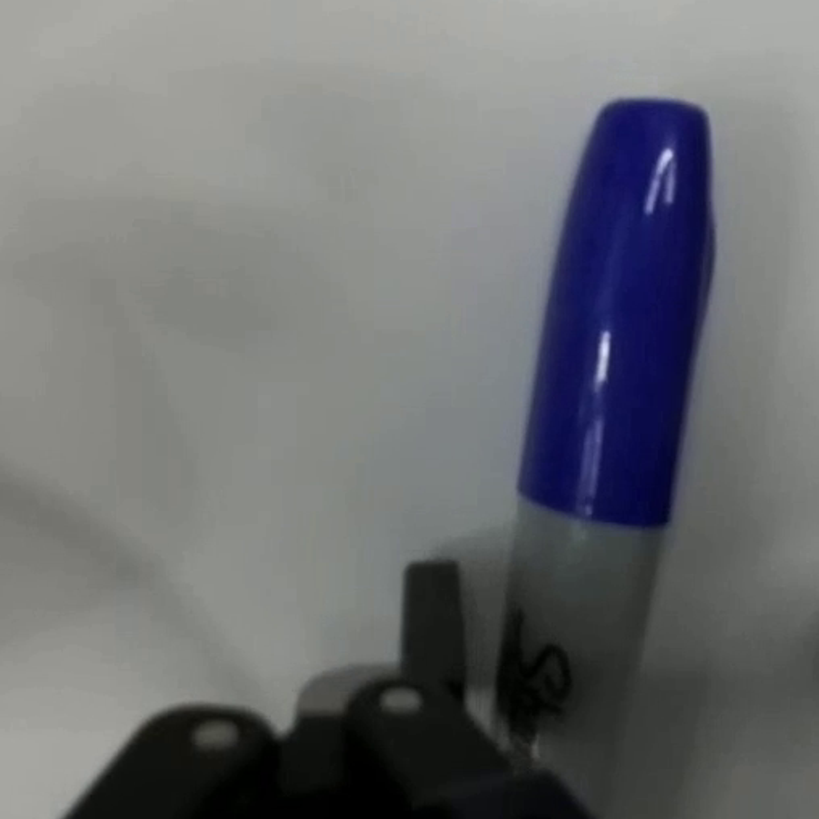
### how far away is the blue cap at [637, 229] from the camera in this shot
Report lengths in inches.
5.3 inches

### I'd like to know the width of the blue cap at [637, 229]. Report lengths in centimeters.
1.8 centimeters

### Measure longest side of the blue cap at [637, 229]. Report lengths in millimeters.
48 millimeters

